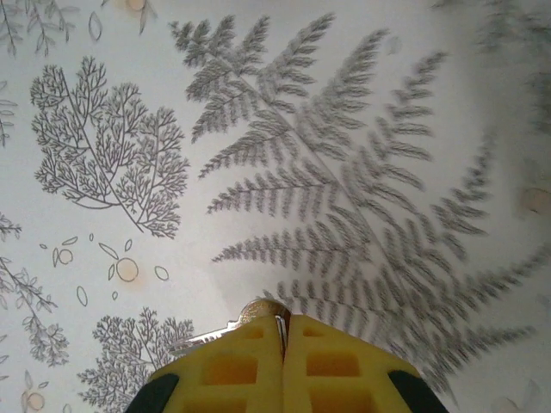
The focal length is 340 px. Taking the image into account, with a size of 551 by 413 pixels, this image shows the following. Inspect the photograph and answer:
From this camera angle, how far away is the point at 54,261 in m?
0.130

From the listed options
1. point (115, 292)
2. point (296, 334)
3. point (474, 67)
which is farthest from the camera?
point (115, 292)

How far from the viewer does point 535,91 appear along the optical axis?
0.340 feet

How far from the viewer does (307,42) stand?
11.0 centimetres

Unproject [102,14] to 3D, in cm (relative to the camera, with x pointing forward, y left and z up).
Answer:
(11.7, 6.2, 6.8)

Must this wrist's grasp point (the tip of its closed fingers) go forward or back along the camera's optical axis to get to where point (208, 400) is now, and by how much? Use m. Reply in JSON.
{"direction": "back", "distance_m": 0.034}

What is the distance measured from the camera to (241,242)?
0.120 meters

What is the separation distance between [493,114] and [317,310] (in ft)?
0.285

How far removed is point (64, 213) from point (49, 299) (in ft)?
0.117

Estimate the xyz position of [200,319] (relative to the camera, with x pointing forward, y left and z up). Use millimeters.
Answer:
(125, 29, -42)

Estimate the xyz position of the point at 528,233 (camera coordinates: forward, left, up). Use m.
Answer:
(0.108, -0.082, -0.009)

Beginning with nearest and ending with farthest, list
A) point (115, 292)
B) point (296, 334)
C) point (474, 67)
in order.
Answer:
1. point (296, 334)
2. point (474, 67)
3. point (115, 292)

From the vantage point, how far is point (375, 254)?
0.115 m

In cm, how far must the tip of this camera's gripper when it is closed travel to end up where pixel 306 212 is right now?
4.2

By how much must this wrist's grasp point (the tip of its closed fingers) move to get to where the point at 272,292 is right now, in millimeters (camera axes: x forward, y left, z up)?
(27, 3, 5)

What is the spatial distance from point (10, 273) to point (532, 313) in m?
0.193

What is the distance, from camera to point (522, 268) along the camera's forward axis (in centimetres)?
11.0

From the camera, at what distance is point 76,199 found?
0.126 meters

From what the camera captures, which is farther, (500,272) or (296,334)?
(500,272)

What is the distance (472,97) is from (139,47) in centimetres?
11.3

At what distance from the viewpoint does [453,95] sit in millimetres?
107

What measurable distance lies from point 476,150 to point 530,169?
0.018m

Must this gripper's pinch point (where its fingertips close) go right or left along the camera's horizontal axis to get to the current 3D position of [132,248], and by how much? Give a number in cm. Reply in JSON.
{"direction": "left", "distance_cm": 5.6}

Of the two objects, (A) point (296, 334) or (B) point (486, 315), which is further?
(B) point (486, 315)

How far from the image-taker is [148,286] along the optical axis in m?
0.126

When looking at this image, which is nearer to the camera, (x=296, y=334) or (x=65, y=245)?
(x=296, y=334)
